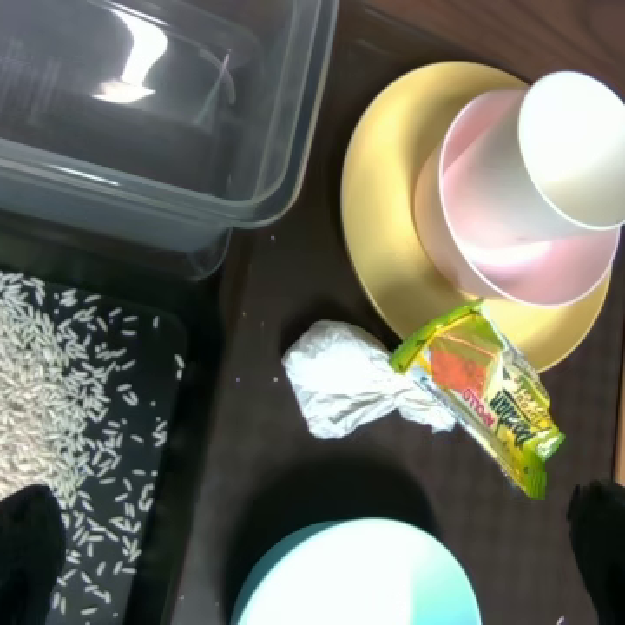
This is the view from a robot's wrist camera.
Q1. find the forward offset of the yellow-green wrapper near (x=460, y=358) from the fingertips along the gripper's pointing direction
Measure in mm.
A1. The yellow-green wrapper near (x=460, y=358) lies ahead of the gripper tips, along the gripper axis, by 171 millimeters.

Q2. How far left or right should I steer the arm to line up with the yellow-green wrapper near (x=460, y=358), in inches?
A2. Lining my fingers up with the yellow-green wrapper near (x=460, y=358) takes a sideways move of 2.9 inches right.

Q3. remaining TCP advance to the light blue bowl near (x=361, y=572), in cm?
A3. To be level with the light blue bowl near (x=361, y=572), the gripper must still advance 12.0 centimeters.

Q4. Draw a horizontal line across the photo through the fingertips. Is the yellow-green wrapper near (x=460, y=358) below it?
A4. No.

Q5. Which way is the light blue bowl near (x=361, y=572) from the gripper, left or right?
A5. Compared with the jaws, the light blue bowl near (x=361, y=572) is off to the right.

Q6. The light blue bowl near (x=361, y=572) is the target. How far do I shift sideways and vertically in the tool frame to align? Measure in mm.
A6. The alignment correction needed for the light blue bowl near (x=361, y=572) in gripper coordinates is 24 millimeters right and 162 millimeters down.

